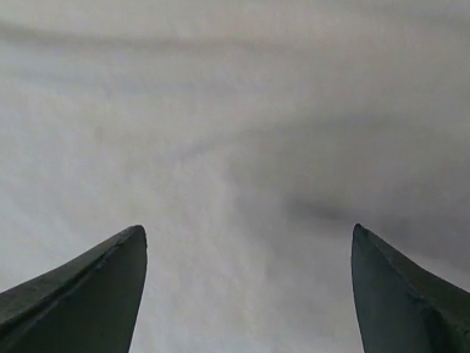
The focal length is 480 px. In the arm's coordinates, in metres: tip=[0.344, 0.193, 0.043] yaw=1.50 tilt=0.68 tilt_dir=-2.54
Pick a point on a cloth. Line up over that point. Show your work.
Cloth: at (244, 71)
Spot straight below the gripper: (285, 204)
Gap right in the image: about -0.015 m
Gap up in the image: about 0.047 m
Image right, in the arm's axes = (cos(yaw), sin(yaw)) = (cos(1.50), sin(1.50)) = (0.071, 0.997)
Image up, in the arm's axes = (-sin(yaw), cos(yaw)) = (-0.997, 0.071)
Move = gap right * image right + gap up * image up = -0.015 * (0.071, 0.997) + 0.047 * (-0.997, 0.071) = (-0.048, -0.012) m
Goal = tip + move = (0.344, 0.193) + (-0.048, -0.012) = (0.296, 0.181) m
Length of the move = sqrt((-0.048)^2 + (-0.012)^2) = 0.049 m
Lined up before the move (within 0.02 m)? 0.049 >= 0.02, so no
